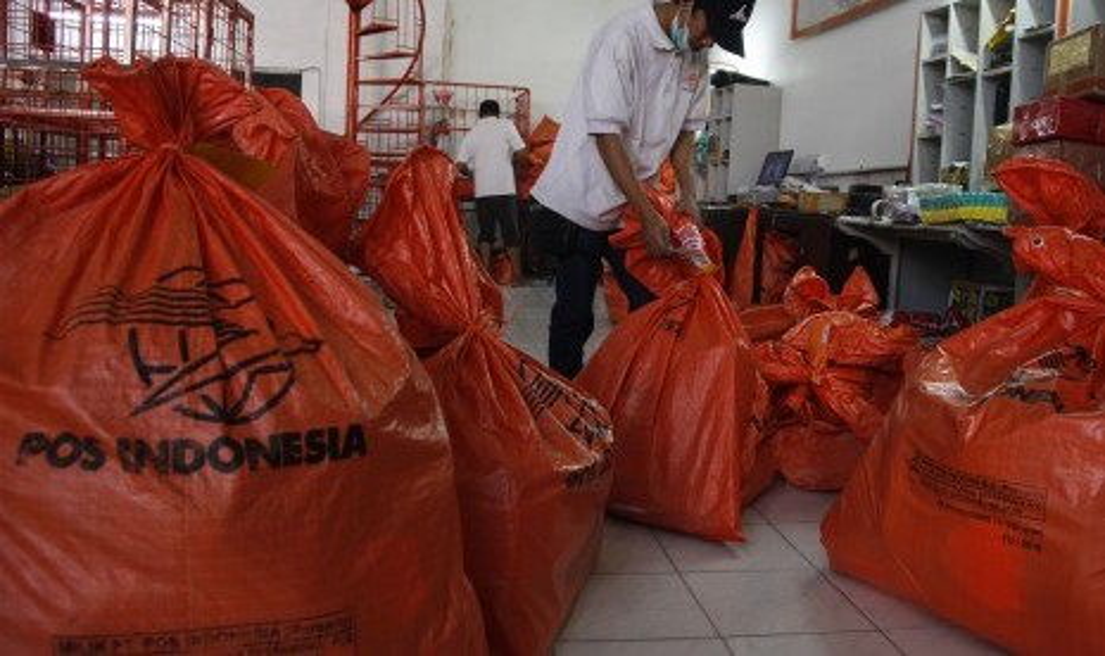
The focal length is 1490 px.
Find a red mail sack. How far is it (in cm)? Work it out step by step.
Location: (680, 410)
Edges: (676, 284), (685, 531)
Size in pixels = √((685 − 676)² + (531 − 284)²) = 247 px
True size ≈ 74.1 cm
Depth = focal length × true size ÷ size in pixels = 1490 × 74.1 ÷ 247 = 447.0 cm
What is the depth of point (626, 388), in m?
4.539
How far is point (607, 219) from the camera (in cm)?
494.2
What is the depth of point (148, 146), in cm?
337.1
